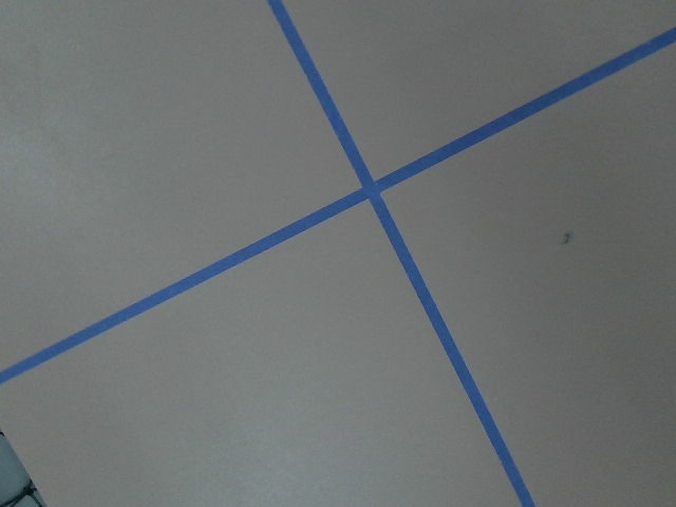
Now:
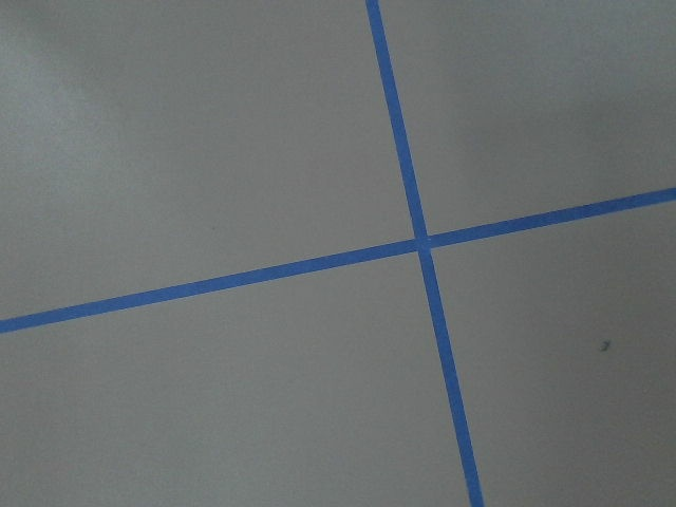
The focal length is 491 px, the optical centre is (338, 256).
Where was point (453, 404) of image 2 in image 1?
[436, 326]
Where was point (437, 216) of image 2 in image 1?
[378, 159]
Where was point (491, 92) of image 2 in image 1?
[400, 18]
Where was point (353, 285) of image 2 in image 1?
[318, 246]
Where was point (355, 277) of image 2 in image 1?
[318, 238]
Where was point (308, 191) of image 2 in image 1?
[252, 170]
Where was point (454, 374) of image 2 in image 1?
[431, 300]
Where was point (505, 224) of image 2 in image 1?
[445, 149]
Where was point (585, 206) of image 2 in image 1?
[519, 108]
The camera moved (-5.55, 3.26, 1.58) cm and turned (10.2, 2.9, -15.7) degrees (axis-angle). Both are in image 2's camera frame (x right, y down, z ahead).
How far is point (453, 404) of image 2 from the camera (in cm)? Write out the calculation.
Same point in image 1: (436, 326)
Lens distortion: small
Corrected for the turn = (436, 326) rotated by (-10.2, -2.9, 15.7) degrees = (379, 438)
Shift in x = 379 - 453 = -74 px
Pixels from centre = 379 - 338 = 41 px
Depth = (focal length * move right - pixels from centre * move ahead) / shift = (491 * (-5.55) - 41 * 1.58) / (-74) = (-2725.05 - 64.78) / (-74) = -2789.83 / (-74) = 37.7 cm
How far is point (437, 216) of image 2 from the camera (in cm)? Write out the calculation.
Same point in image 1: (378, 159)
Lens distortion: small
Corrected for the turn = (378, 159) rotated by (-10.2, -2.9, 15.7) degrees = (365, 257)
Shift in x = 365 - 437 = -72 px
Pixels from centre = 365 - 338 = 27 px
Depth = (focal length * move right - pixels from centre * move ahead) / shift = (491 * (-5.55) - 27 * 1.58) / (-72) = (-2725.05 - 42.66) / (-72) = -2767.71 / (-72) = 38.4 cm
